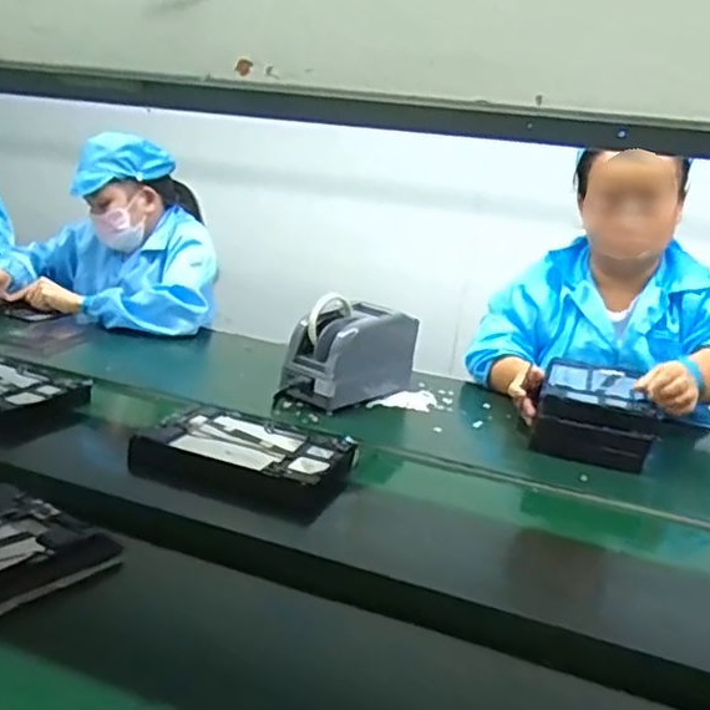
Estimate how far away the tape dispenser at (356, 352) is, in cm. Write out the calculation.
Opposite edges: (288, 343), (412, 376)
Physical size ~ 20.5 cm
Size in pixels = sqrt((412 - 288)**2 + (376 - 343)**2) = 128 px
Focal length ~ 740 px
Depth = focal length * physical size / size in pixels = 740 * 20.5 / 128 = 118.5 cm
